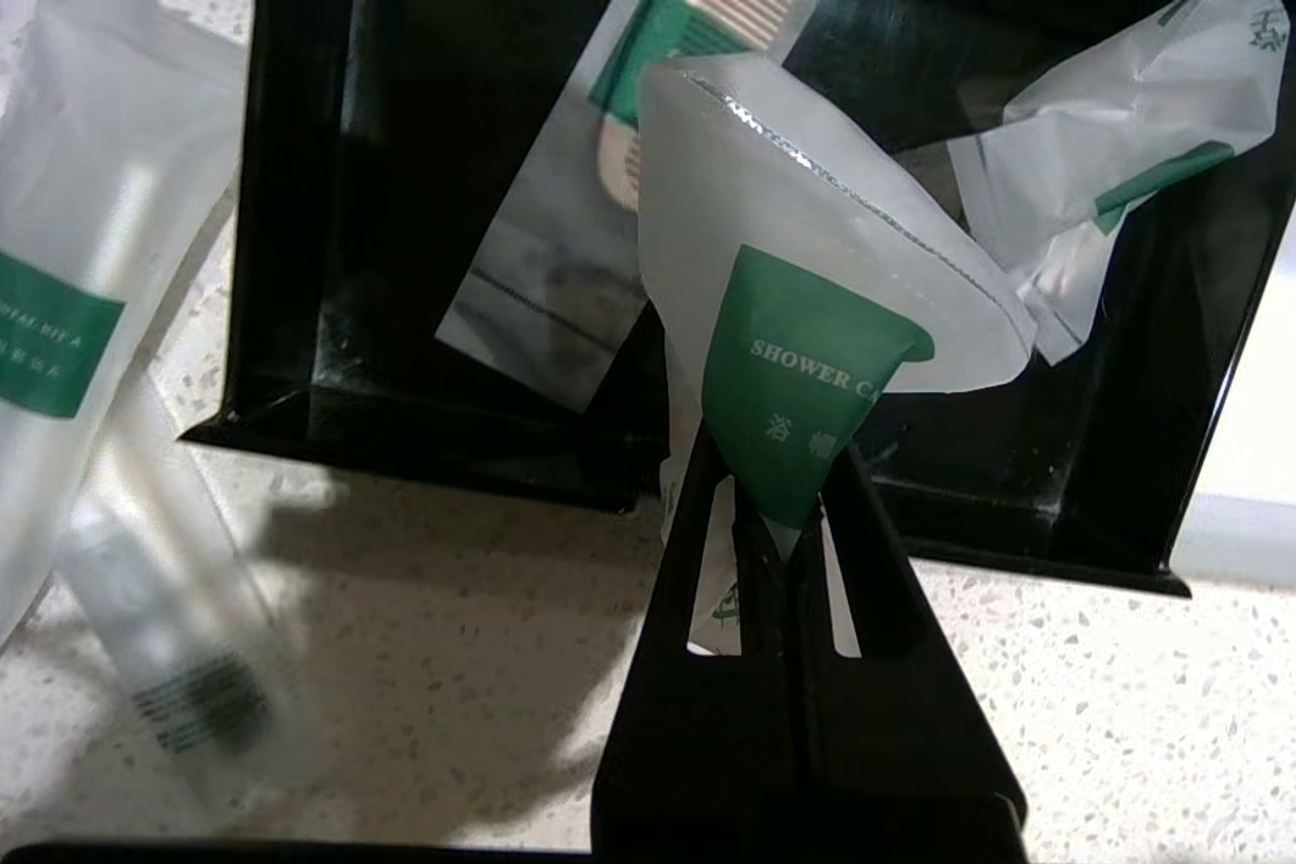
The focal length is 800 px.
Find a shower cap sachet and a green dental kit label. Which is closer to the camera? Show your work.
Shower cap sachet: pixel (819, 307), depth: about 9.5 cm
Green dental kit label: pixel (37, 330), depth: about 16.1 cm
Compare the depths: 9.5 < 16.1
Closer: shower cap sachet
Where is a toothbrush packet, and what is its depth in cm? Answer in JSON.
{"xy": [568, 246], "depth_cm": 18.3}
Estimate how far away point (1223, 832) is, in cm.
25.6
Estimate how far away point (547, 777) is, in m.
0.222
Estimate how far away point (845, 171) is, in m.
0.096
